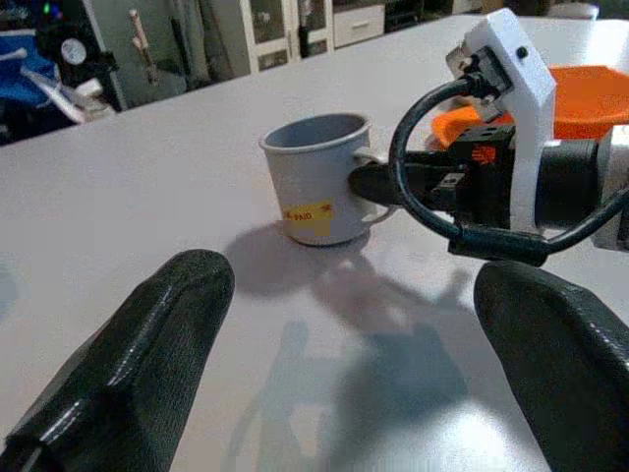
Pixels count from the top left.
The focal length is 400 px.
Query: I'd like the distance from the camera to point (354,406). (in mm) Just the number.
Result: 197
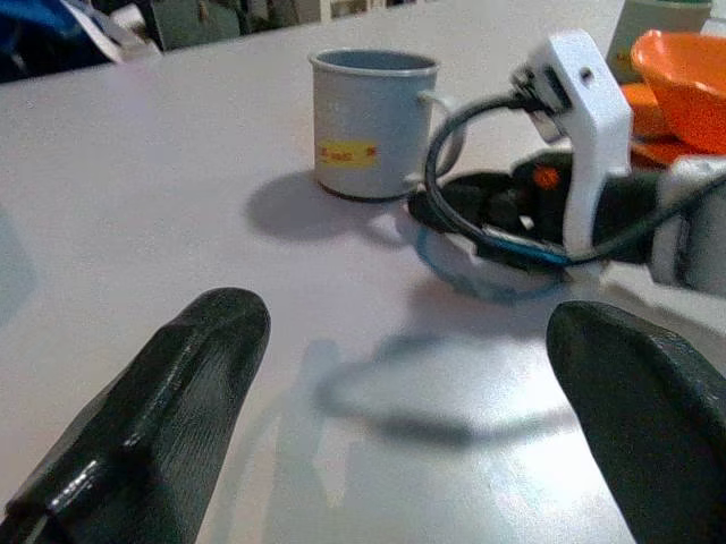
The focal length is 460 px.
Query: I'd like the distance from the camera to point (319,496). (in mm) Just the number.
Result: 167
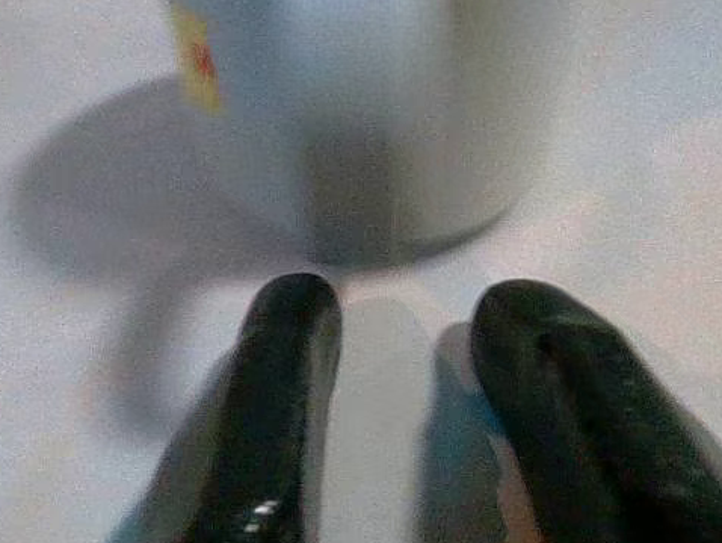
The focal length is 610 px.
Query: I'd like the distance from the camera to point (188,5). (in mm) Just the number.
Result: 92
